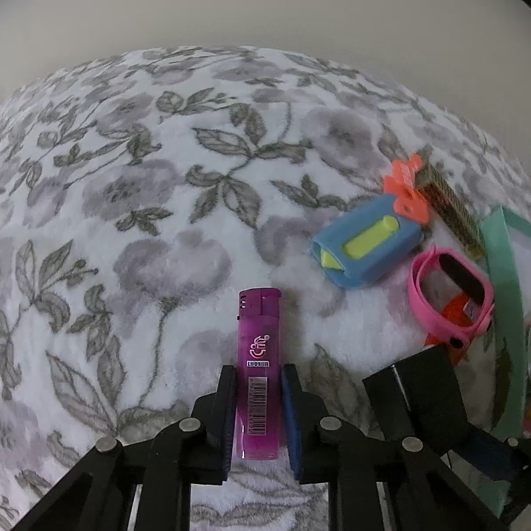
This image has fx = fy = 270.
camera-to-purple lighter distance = 0.12 metres
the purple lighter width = 0.02 metres
